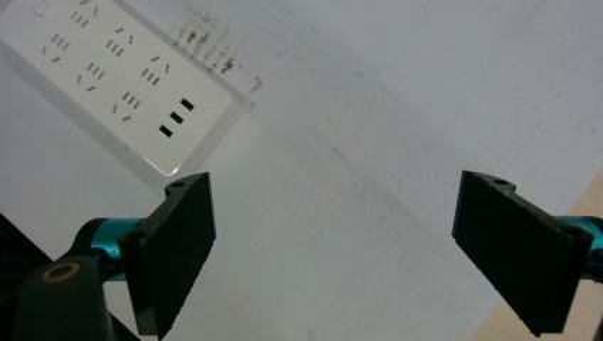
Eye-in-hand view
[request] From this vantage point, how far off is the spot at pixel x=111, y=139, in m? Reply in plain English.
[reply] Somewhere near 0.284 m.
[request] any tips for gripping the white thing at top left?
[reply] Grip across its narrow width, keeping off the openings.
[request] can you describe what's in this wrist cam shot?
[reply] A white power strip with several sockets lies on a scuffed pale surface, with two black gripper jaws open at the left and right edges.
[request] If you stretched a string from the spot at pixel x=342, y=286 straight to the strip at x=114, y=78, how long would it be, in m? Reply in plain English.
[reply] They're about 0.260 m apart.
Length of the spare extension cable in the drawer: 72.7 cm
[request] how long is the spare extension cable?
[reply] The spare extension cable is 72.7 cm long.
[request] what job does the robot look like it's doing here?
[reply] The gripper is open over a pale surface, but it's not clear what task it's doing.
